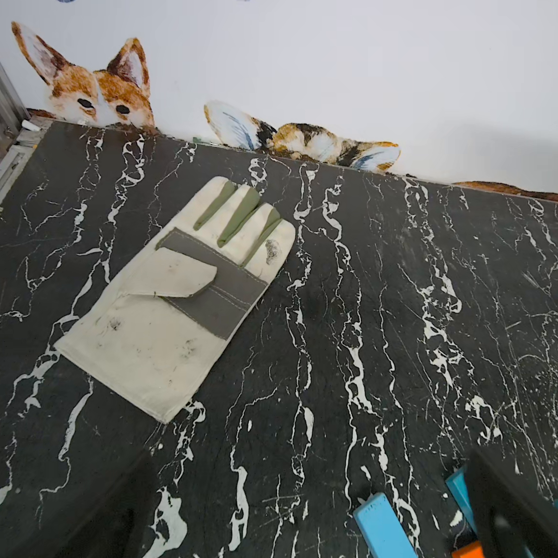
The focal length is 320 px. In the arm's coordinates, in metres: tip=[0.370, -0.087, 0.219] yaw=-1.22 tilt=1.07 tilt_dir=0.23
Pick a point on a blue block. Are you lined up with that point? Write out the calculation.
Blue block: at (386, 540)
Where the gripper would land if it went straight down: (258, 495)
Gap right in the image ≈ 0.099 m
Gap up in the image ≈ -0.028 m
Image right, in the arm's axes = (cos(yaw), sin(yaw)) = (cos(-1.22), sin(-1.22)) = (0.344, -0.939)
Image up, in the arm's axes = (-sin(yaw), cos(yaw)) = (0.939, 0.344)
Move = gap right · image right + gap up · image up = 0.099 · (0.344, -0.939) + (-0.028) · (0.939, 0.344) = (0.008, -0.103) m
Target = tip + move = (0.370, -0.087) + (0.008, -0.103) = (0.378, -0.190) m
Distance to move = √(0.008² + (-0.103)²) = 0.103 m
Lined up (within 0.02 m)? 0.103 ≥ 0.02, so no
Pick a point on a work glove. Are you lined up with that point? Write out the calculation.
Work glove: at (149, 340)
Where the gripper would land if it went straight down: (258, 495)
Gap right in the image ≈ -0.112 m
Gap up in the image ≈ 0.114 m
Image right, in the arm's axes = (cos(yaw), sin(yaw)) = (cos(-1.22), sin(-1.22)) = (0.344, -0.939)
Image up, in the arm's axes = (-sin(yaw), cos(yaw)) = (0.939, 0.344)
Move = gap right · image right + gap up · image up = -0.112 · (0.344, -0.939) + 0.114 · (0.939, 0.344) = (0.069, 0.144) m
Target = tip + move = (0.370, -0.087) + (0.069, 0.144) = (0.439, 0.057) m
Distance to move = √(0.069² + 0.144²) = 0.160 m
Lined up (within 0.02 m)? 0.160 ≥ 0.02, so no
